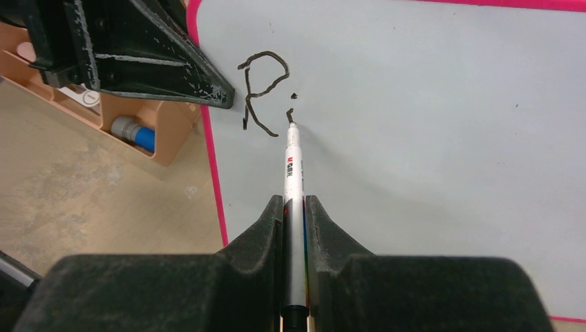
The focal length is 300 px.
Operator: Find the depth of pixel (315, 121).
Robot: About 8 in.
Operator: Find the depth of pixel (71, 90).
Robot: About 15 in.
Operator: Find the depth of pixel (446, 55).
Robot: About 7 in.
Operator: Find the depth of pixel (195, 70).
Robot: About 7 in.
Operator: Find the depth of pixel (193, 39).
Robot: About 7 in.
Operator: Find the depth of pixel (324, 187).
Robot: About 9 in.
